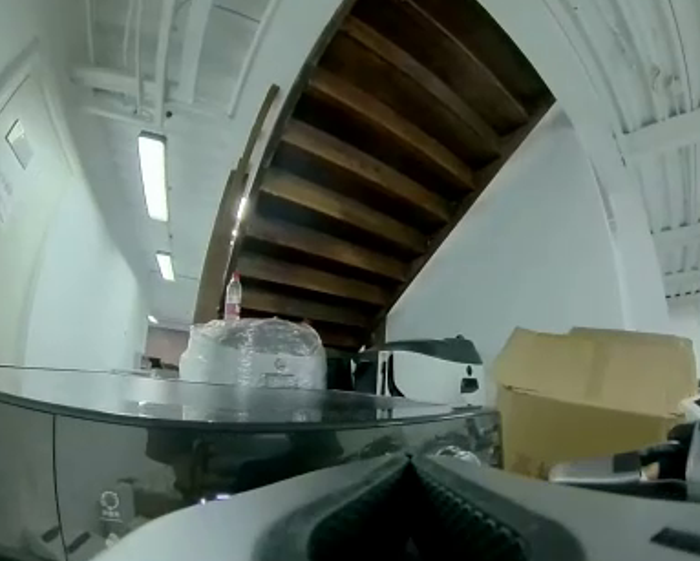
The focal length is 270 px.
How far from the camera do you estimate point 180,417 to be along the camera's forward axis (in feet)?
0.485

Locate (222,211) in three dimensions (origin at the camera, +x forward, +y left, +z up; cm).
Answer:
(193.4, 90.3, 49.7)

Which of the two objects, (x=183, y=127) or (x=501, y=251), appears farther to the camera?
(x=183, y=127)

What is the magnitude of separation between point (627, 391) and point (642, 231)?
6.406 ft

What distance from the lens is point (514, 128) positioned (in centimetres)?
146.6

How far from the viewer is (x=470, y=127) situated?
1.382 meters

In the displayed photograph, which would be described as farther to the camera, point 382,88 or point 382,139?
point 382,139

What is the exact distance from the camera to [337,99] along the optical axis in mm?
1214

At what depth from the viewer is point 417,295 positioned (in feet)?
6.701

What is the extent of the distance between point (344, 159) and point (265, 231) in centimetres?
59.0

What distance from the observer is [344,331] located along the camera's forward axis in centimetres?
241.2

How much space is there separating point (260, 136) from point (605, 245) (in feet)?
6.579

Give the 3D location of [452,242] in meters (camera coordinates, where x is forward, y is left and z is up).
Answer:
(1.844, -0.703, 0.283)

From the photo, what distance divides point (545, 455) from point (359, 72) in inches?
66.61

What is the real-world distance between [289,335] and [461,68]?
5.064ft

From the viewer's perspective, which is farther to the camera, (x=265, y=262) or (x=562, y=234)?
(x=265, y=262)

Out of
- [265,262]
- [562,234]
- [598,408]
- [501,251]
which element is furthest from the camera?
[265,262]

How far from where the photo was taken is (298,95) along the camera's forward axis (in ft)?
3.853

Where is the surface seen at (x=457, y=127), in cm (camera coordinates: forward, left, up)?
(141.4, -57.1, 89.1)

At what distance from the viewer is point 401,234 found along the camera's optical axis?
183.8 centimetres

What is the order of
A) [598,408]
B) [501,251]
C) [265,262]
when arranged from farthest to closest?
[265,262]
[501,251]
[598,408]

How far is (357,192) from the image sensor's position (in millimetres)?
1643

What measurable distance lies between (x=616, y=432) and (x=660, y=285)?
5.920ft
